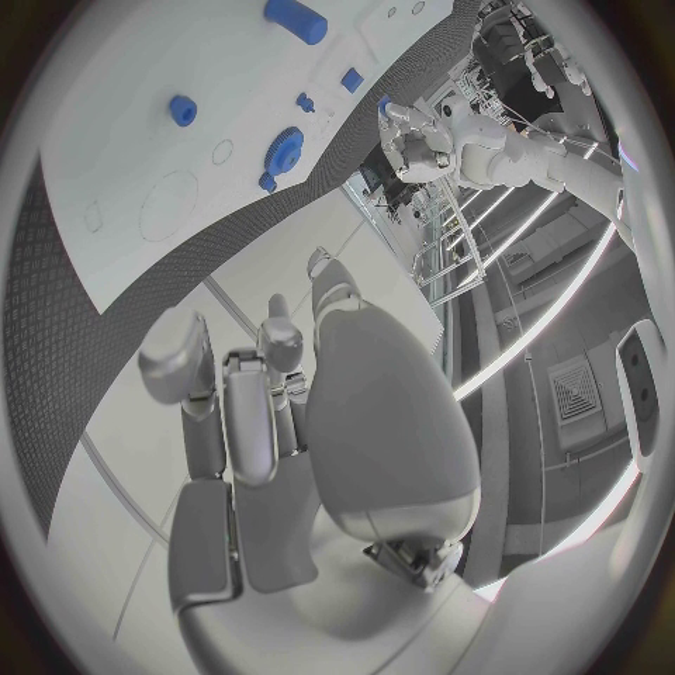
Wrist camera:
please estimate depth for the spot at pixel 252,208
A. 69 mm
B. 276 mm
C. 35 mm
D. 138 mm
B
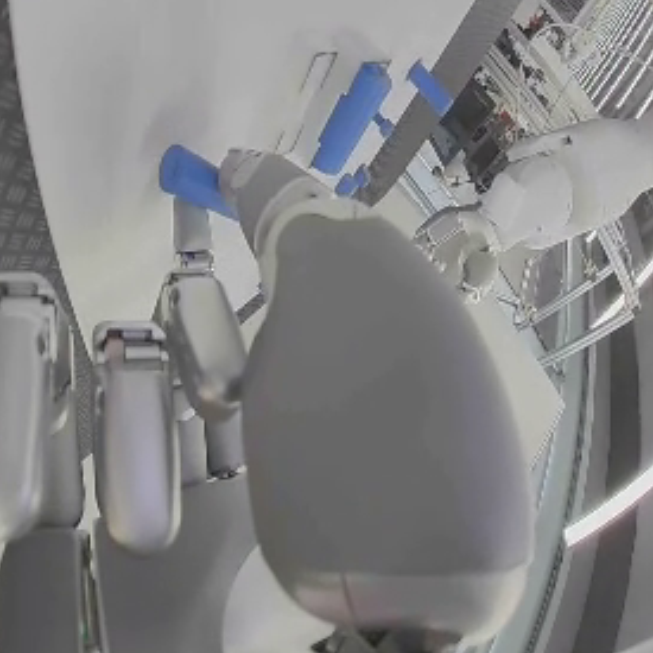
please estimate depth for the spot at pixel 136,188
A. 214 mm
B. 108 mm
B
